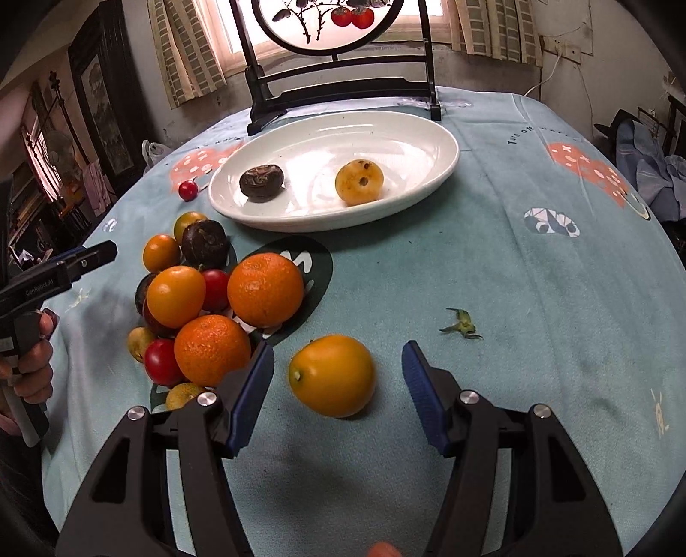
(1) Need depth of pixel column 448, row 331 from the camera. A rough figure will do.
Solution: 13 centimeters
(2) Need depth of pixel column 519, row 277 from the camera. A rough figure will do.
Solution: 14 centimeters
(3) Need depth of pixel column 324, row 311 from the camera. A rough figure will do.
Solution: 16 centimeters
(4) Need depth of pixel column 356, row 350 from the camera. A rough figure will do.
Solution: 11 centimeters
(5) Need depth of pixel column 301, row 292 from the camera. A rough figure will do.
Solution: 15 centimeters
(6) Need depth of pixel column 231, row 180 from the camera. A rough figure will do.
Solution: 26 centimeters
